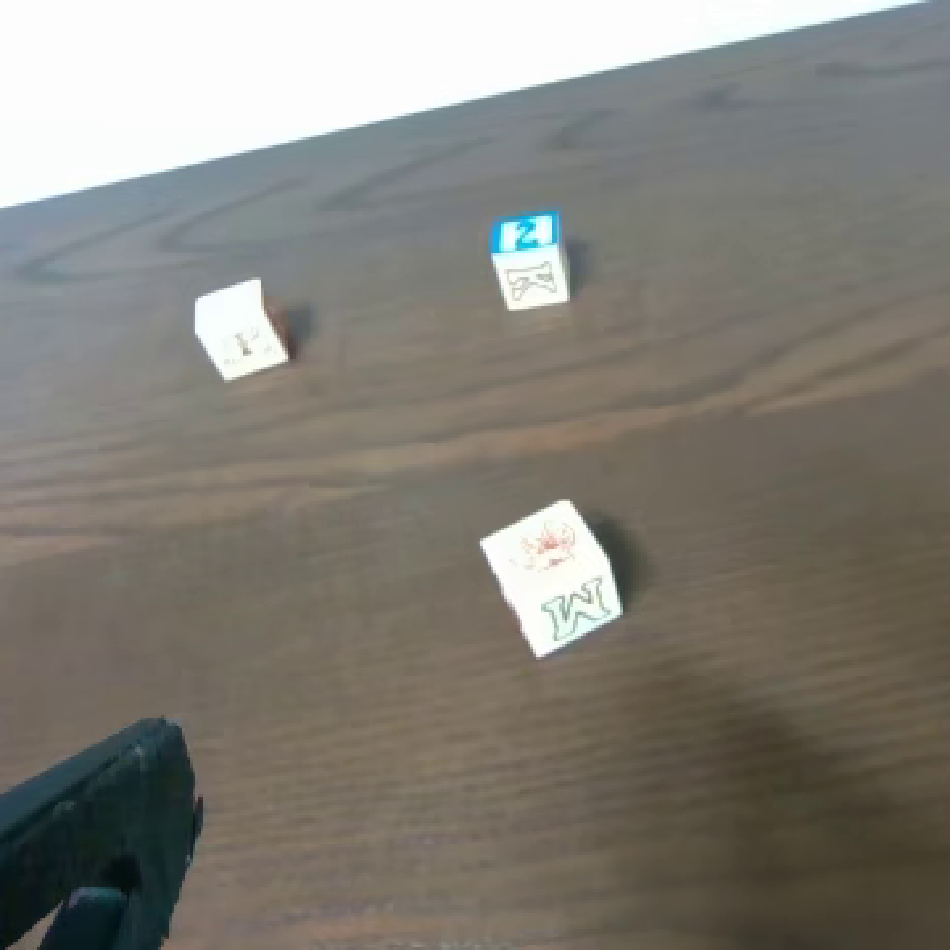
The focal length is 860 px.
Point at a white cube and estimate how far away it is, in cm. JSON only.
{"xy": [238, 331], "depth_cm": 37.6}
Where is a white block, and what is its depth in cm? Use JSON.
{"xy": [547, 558], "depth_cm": 25.5}
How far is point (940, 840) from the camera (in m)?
0.208
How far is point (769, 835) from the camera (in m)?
0.216
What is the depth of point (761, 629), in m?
0.257
